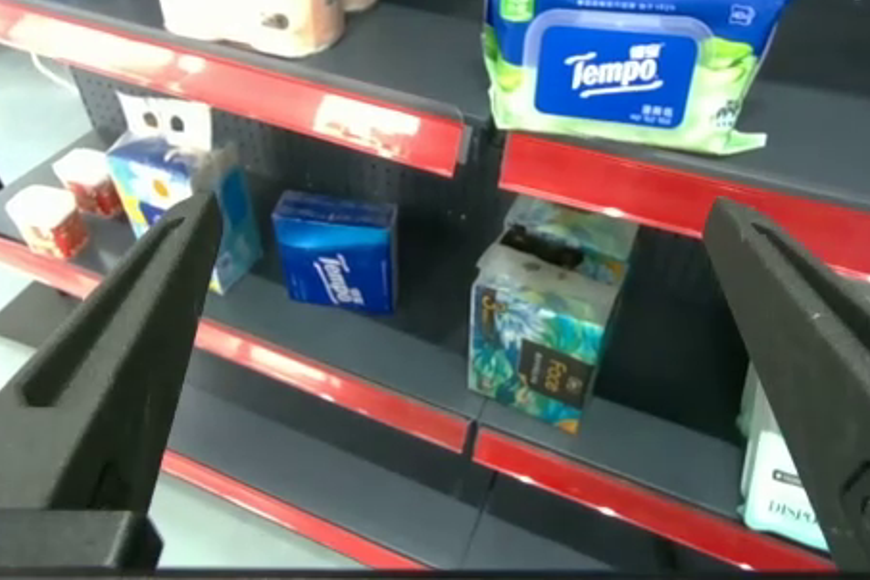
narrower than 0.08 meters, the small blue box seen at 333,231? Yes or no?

no

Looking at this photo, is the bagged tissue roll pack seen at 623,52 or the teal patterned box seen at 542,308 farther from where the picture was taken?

the teal patterned box

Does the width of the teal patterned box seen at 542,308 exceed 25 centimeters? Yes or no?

no

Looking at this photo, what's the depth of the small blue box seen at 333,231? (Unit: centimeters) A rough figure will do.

about 74 centimeters

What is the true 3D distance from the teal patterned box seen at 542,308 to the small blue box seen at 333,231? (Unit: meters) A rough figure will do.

about 0.27 meters

